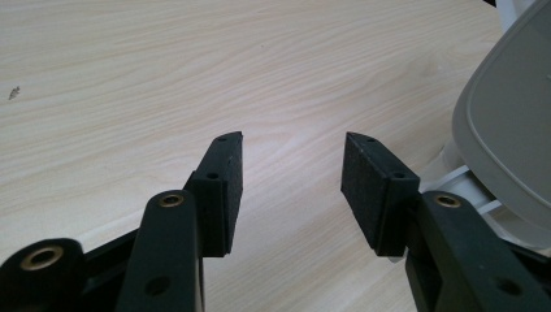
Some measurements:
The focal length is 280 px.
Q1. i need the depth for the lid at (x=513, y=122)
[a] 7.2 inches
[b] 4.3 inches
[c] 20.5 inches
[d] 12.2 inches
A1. [b]

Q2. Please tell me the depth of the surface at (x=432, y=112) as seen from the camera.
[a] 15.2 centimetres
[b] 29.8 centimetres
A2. [b]

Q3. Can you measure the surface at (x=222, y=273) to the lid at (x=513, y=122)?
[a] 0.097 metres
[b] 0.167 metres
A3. [b]

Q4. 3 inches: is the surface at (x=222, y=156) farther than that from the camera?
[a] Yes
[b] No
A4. [a]

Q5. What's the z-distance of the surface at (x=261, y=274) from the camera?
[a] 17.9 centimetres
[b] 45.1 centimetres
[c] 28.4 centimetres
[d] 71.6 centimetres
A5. [a]

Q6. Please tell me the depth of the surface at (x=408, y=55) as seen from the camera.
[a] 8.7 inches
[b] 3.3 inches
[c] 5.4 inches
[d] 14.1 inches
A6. [d]

